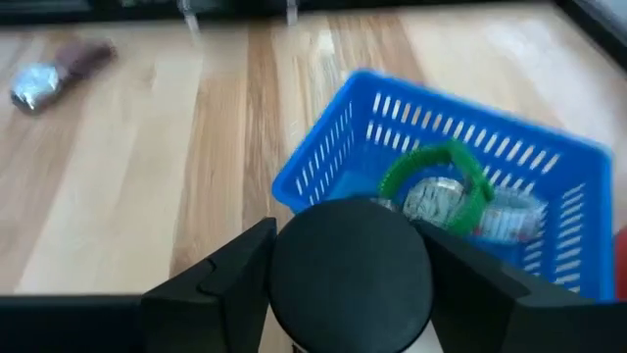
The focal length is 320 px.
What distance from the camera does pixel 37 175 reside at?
232 mm

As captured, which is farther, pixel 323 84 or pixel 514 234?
pixel 323 84

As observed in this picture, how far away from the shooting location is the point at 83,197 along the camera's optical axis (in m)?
0.221

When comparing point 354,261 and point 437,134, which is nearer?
point 354,261

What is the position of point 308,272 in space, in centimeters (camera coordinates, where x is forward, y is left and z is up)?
(8.7, 0.2, -2.6)

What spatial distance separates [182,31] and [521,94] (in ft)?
1.121

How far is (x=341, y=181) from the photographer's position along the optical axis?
22.8cm

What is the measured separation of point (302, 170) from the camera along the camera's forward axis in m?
0.176

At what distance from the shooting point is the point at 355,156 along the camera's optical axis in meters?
0.238

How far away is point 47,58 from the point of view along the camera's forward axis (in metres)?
0.312

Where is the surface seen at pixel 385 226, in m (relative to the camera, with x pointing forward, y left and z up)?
(0.091, -0.020, -0.014)

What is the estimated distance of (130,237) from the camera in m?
0.204

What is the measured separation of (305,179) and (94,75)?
0.824 feet

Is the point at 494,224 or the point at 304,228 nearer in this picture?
the point at 304,228

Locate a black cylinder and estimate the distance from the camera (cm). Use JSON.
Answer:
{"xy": [350, 260], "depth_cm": 8.8}

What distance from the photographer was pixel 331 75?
29.8cm

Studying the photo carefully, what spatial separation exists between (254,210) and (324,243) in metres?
0.133

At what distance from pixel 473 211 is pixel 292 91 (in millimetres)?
183
